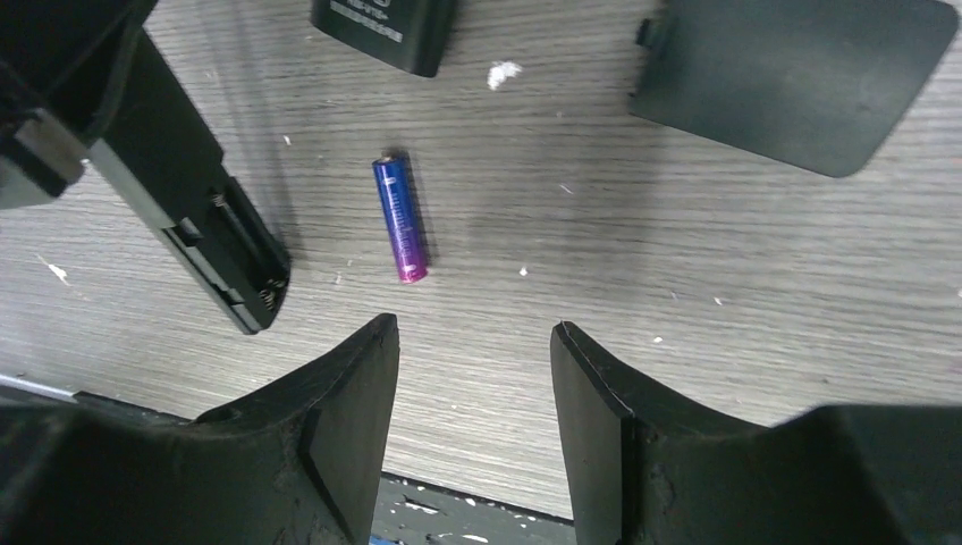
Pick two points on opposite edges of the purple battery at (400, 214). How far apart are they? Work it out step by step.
True size ≈ 4.3 cm
Edge pixels: (387, 155), (416, 280)
Size in pixels = √((416 − 387)² + (280 − 155)²) = 128 px
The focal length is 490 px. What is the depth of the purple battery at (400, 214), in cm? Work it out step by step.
Distance = focal length × true size / size in pixels = 490 × 4.3 / 128 = 16.5 cm
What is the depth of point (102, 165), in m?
0.12
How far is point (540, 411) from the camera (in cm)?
19.6
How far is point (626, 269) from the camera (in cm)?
15.3
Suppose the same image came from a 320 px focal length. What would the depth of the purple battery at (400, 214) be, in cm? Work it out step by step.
Distance = focal length × true size / size in pixels = 320 × 4.3 / 128 = 10.8 cm
